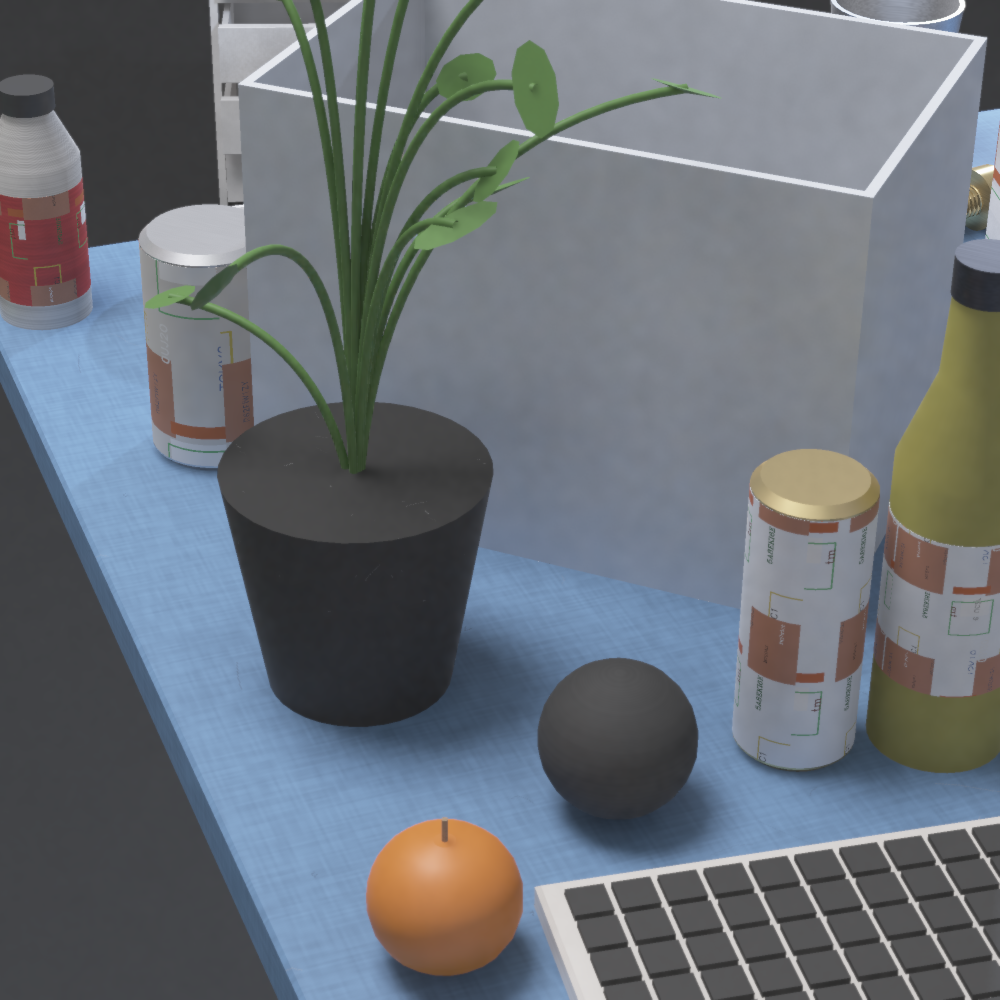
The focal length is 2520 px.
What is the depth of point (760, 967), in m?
0.951
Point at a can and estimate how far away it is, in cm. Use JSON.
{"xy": [804, 608], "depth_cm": 103.2}
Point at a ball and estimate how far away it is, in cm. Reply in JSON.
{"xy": [617, 738], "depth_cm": 101.2}
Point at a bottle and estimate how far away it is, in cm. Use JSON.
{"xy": [40, 212], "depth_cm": 138.1}
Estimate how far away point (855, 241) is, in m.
1.070
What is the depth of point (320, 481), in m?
1.076
